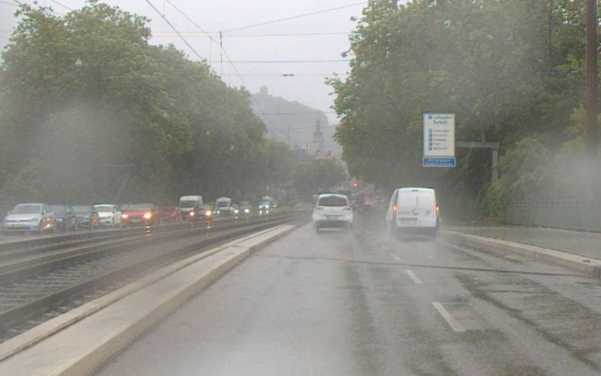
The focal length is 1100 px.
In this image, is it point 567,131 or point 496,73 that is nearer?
point 567,131

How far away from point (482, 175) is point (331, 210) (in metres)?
22.4

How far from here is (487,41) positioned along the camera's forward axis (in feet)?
212

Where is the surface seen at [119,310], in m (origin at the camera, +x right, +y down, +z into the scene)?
(-1.85, 1.19, 11.48)

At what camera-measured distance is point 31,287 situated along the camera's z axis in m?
16.1

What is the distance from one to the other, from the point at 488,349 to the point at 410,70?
5878 cm

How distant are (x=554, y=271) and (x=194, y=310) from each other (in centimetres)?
902

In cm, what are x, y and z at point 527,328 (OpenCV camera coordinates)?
(239, 141, 1147)

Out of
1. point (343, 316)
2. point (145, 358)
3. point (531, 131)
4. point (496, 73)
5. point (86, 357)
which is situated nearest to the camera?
point (86, 357)

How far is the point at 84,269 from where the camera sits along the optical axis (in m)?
19.3

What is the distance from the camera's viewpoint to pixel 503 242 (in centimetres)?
3060

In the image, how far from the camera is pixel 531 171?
52.4 metres

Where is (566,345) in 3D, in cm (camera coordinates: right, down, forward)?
(253, 143, 1036)

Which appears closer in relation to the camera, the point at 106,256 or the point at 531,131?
the point at 106,256

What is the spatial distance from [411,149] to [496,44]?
25.7 ft

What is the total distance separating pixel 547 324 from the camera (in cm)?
1198

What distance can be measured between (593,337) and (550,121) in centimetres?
5626

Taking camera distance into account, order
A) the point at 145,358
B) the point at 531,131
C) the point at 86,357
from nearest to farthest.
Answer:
the point at 86,357
the point at 145,358
the point at 531,131

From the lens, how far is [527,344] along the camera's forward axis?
1027 centimetres

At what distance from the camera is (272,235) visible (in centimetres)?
3326

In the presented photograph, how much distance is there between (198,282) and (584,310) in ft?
17.1

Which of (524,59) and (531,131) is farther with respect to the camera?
(524,59)

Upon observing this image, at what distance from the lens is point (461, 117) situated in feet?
216
